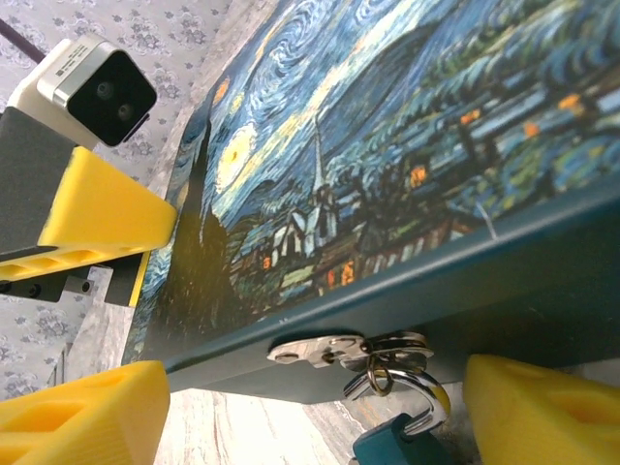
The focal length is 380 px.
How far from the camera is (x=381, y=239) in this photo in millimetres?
52

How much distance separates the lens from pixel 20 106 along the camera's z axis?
7.09 inches

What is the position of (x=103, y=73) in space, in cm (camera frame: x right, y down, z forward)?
(-10.2, -7.8, 18.4)

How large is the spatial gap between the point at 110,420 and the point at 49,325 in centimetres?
71.6

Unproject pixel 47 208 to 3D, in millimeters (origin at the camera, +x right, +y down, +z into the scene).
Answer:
(-82, -8, 117)

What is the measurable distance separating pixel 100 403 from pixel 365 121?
0.233 feet

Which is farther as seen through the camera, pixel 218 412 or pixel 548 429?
pixel 218 412

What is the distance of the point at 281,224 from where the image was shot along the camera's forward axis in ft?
0.251

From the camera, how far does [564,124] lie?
0.125 ft

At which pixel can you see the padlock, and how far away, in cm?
(393, 448), 9.6 cm

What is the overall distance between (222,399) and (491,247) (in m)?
0.205

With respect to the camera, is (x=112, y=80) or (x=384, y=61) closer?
(x=384, y=61)

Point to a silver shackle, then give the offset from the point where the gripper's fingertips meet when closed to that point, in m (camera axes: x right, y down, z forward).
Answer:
(432, 395), offset (0.025, 0.000, -0.011)

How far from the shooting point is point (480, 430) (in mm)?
87

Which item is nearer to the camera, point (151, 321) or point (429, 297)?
point (429, 297)

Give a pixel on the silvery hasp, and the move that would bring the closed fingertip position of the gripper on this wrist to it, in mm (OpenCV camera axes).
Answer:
(325, 349), offset (1, -15, -25)

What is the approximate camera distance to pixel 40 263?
0.421ft

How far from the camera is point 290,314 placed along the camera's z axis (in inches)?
2.48

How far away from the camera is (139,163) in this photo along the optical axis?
681mm

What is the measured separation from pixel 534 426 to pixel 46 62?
0.777ft
